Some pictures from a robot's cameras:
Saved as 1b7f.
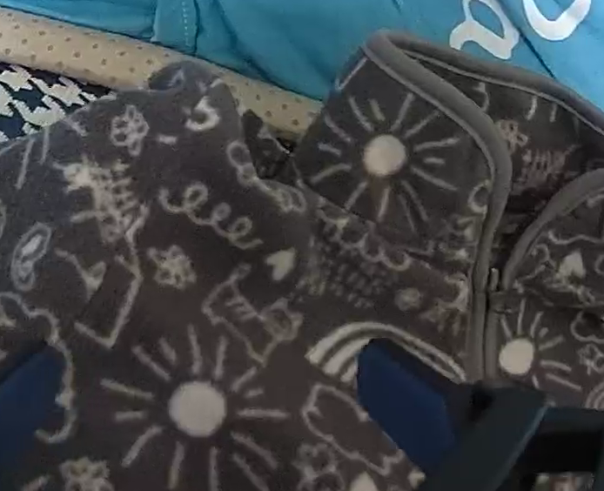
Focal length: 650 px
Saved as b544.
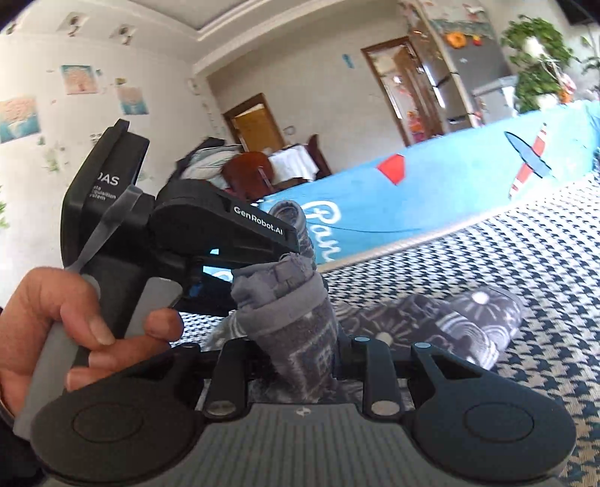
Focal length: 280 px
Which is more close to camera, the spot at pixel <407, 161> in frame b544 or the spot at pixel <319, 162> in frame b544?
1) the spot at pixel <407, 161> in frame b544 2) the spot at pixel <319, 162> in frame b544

1

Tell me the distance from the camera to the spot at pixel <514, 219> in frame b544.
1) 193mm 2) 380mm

2

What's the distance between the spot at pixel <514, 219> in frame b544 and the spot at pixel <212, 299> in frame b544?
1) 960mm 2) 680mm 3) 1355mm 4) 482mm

4

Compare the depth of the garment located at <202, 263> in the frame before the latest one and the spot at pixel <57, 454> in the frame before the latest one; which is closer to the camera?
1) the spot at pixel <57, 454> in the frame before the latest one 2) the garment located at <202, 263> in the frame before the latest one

1

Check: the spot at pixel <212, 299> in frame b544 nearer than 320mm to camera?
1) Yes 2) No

1

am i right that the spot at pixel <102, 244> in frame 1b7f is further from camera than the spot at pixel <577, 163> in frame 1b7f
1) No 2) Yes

1

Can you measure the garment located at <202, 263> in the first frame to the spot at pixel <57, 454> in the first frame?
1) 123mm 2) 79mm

2

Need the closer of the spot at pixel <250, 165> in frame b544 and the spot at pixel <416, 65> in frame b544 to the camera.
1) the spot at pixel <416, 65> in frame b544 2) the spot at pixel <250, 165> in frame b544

2

